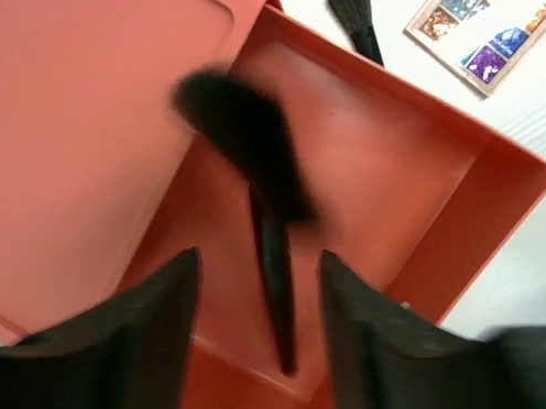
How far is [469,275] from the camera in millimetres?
171

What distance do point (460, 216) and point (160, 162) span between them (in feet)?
0.460

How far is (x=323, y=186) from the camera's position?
0.745ft

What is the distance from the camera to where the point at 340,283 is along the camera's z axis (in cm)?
11.0

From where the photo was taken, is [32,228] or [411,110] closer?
[32,228]

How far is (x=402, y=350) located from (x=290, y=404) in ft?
0.695

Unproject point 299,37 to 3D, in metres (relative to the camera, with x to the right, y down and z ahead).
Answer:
(0.012, -0.071, 0.184)

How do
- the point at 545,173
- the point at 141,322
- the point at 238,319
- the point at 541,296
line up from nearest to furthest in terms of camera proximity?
1. the point at 141,322
2. the point at 545,173
3. the point at 238,319
4. the point at 541,296

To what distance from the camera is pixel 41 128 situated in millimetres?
174

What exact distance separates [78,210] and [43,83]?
5.2 centimetres

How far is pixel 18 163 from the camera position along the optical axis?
0.178 meters

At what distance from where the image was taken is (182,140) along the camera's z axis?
0.164 m

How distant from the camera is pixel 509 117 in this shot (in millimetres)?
277

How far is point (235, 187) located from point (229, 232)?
0.026 metres

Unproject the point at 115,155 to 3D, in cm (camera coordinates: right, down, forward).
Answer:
(-6.2, -1.9, 17.0)

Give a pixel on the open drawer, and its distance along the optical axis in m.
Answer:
[395,172], 0.224 m

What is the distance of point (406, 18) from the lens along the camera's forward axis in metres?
0.274

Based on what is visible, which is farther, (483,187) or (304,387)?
(304,387)
